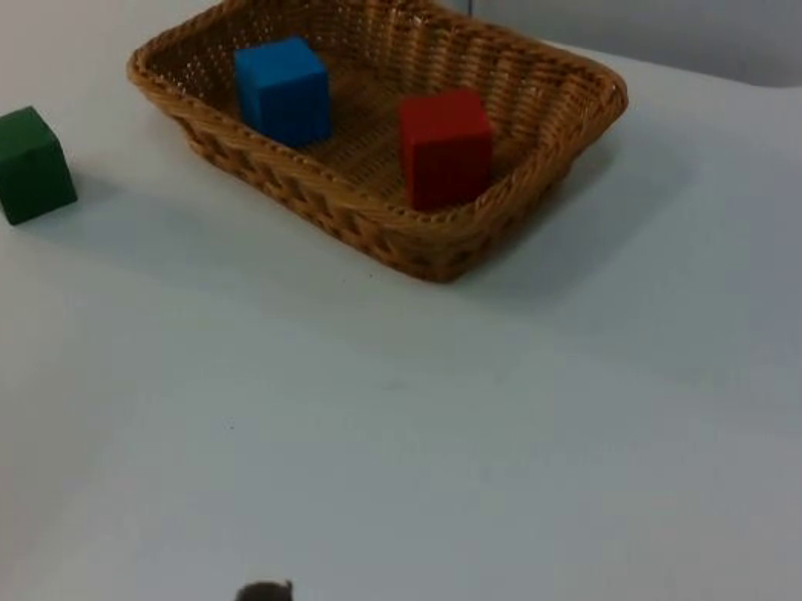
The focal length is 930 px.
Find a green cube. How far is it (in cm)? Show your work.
Location: (17, 152)
Opposite edges: (3, 116), (42, 213)
Apparent span = √((42 - 3)² + (213 - 116)²) = 105 px
Actual span ≈ 6.6 cm
Depth = focal length × actual span / apparent span = 930 × 6.6 / 105 = 58.5 cm
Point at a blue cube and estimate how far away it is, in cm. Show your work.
Location: (282, 80)
Opposite edges: (241, 100), (329, 86)
Apparent span = √((329 - 241)² + (100 - 86)²) = 89 px
Actual span ≈ 6.0 cm
Depth = focal length × actual span / apparent span = 930 × 6.0 / 89 = 62.7 cm
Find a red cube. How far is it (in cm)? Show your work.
Location: (447, 131)
Opposite edges: (402, 157), (493, 141)
Apparent span = √((493 - 402)² + (157 - 141)²) = 92 px
Actual span ≈ 5.4 cm
Depth = focal length × actual span / apparent span = 930 × 5.4 / 92 = 54.6 cm
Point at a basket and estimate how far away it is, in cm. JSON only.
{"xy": [552, 100], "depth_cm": 60.6}
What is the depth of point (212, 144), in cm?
62.7
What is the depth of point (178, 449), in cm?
49.2
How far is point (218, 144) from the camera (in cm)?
61.8
